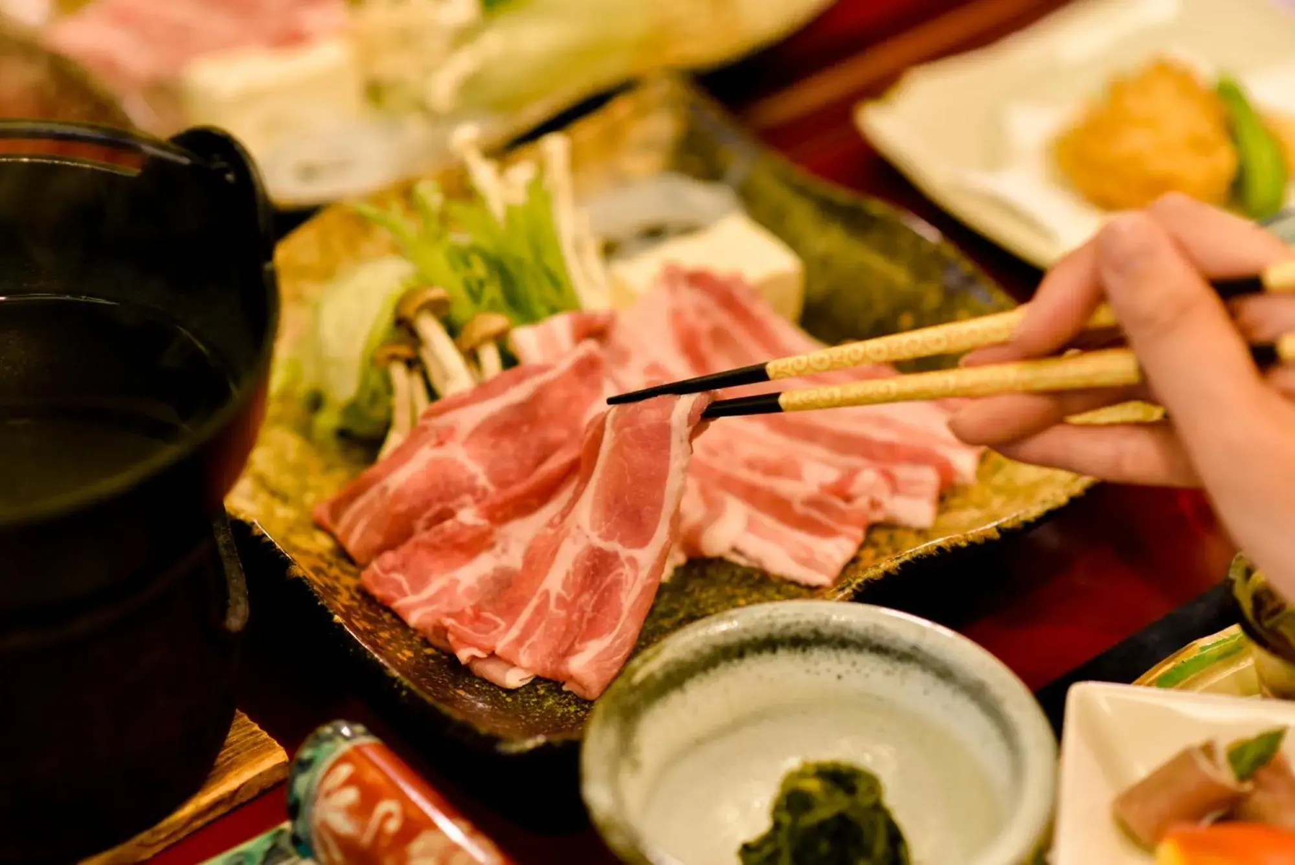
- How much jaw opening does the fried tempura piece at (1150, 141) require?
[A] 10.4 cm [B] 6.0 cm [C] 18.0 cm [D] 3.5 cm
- [B]
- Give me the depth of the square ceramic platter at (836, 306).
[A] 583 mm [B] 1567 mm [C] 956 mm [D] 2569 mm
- [A]
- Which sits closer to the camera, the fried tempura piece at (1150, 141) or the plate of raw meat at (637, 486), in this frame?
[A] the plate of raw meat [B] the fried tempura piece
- [A]
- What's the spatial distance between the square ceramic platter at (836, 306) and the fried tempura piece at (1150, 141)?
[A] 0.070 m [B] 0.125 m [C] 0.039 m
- [B]
